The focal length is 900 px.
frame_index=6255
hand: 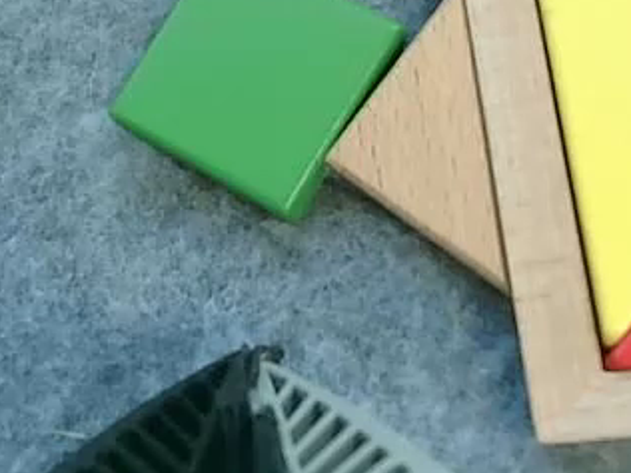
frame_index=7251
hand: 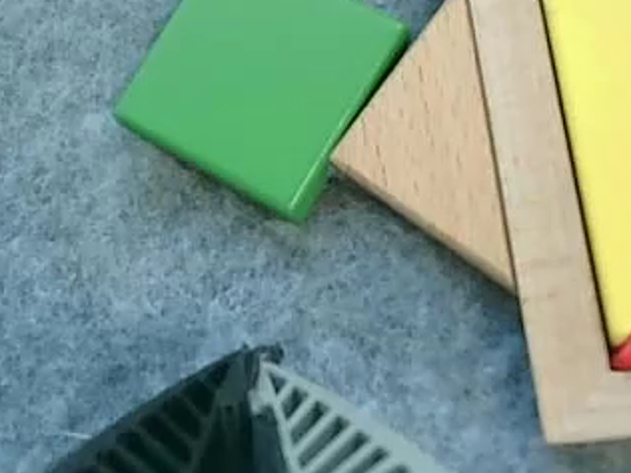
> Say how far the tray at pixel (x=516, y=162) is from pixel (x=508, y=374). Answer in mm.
about 32 millimetres
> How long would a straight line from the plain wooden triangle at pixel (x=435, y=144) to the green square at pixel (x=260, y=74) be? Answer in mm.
about 30 millimetres
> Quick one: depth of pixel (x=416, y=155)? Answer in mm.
about 139 millimetres
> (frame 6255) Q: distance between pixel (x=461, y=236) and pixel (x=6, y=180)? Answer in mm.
about 84 millimetres
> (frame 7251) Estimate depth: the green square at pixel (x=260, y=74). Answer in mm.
about 145 millimetres
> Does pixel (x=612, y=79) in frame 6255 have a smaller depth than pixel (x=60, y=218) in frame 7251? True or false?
true
